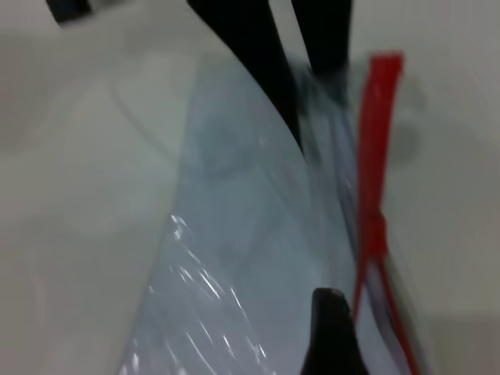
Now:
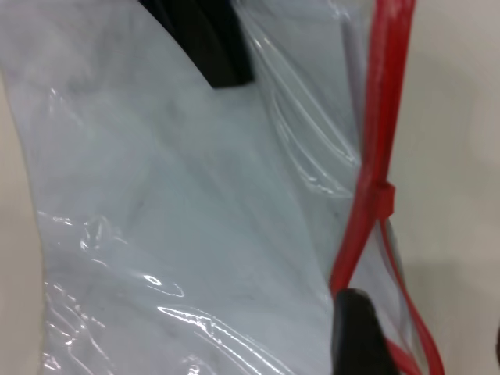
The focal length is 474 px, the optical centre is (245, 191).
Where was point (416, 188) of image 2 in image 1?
[451, 247]
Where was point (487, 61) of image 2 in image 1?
out of view
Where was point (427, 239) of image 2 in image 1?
[459, 297]
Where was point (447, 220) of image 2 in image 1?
[479, 281]
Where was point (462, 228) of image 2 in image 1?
[493, 290]
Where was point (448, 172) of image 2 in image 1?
[484, 235]
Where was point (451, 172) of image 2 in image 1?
[487, 235]
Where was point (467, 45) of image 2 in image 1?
out of view
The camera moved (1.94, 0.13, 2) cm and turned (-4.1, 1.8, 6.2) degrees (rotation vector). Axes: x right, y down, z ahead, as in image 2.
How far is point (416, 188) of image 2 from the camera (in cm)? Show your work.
Same point in image 1: (451, 247)
Lens distortion: small
Corrected for the turn = (451, 247) rotated by (4.1, -1.8, -6.2) degrees = (436, 191)
Shift in x = 436 − 416 = 20 px
Pixels from centre = 436 − 245 = 191 px
Depth = (focal length × move right − pixels from centre × move ahead) ÷ shift = (474 × 1.94 − 191 × 2) ÷ 20 = (919.56 − 382) ÷ 20 = 537.56 ÷ 20 = 26.9 cm
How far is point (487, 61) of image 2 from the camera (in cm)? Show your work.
Same point in image 1: out of view, so can't triangulate
Depth ≈ 28.3 cm
